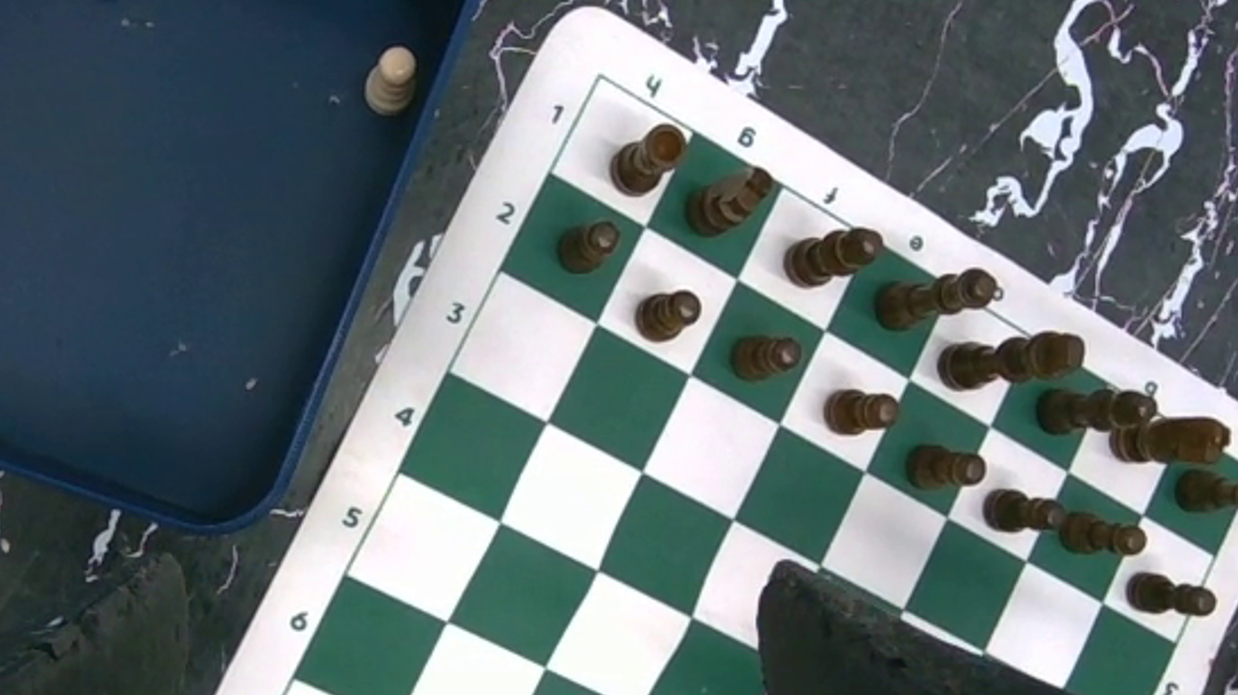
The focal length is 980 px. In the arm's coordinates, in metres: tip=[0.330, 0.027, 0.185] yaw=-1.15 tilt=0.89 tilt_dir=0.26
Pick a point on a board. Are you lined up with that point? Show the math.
Board: at (571, 490)
Where the gripper would land, going straight down: (378, 518)
Offset right in the image: about 0.064 m
Offset up in the image: about 0.009 m
Image right, in the arm's axes = (cos(yaw), sin(yaw)) = (cos(-1.15), sin(-1.15)) = (0.408, -0.913)
Image up, in the arm's axes = (-sin(yaw), cos(yaw)) = (0.913, 0.408)
Move = offset right * image right + offset up * image up = 0.064 * (0.408, -0.913) + 0.009 * (0.913, 0.408) = (0.034, -0.055) m
Target = tip + move = (0.330, 0.027) + (0.034, -0.055) = (0.364, -0.028) m
Distance to move = sqrt(0.034^2 + (-0.055)^2) = 0.065 m
Lined up (within 0.02 m)? 0.065 >= 0.02, so no
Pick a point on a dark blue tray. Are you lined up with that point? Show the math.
Dark blue tray: at (5, 184)
Where the gripper would land, going straight down: (378, 518)
Offset right in the image: about -0.112 m
Offset up in the image: about 0.102 m
Image right, in the arm's axes = (cos(yaw), sin(yaw)) = (cos(-1.15), sin(-1.15)) = (0.408, -0.913)
Image up, in the arm's axes = (-sin(yaw), cos(yaw)) = (0.913, 0.408)
Move = offset right * image right + offset up * image up = -0.112 * (0.408, -0.913) + 0.102 * (0.913, 0.408) = (0.047, 0.144) m
Target = tip + move = (0.330, 0.027) + (0.047, 0.144) = (0.377, 0.171) m
Distance to move = sqrt(0.047^2 + 0.144^2) = 0.151 m
Lined up (within 0.02 m)? 0.151 >= 0.02, so no
